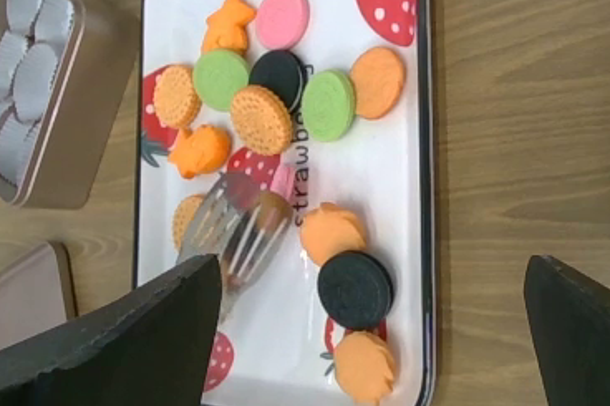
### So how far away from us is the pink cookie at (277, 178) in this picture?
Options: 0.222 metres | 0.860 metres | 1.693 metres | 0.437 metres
0.437 metres

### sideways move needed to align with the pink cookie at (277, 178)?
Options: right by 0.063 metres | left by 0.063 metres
left by 0.063 metres

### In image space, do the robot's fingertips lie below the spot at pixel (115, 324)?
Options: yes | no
no

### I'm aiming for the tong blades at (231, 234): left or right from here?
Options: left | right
left

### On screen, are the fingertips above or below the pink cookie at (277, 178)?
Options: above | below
below

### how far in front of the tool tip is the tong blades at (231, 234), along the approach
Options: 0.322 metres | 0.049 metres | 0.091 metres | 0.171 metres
0.171 metres

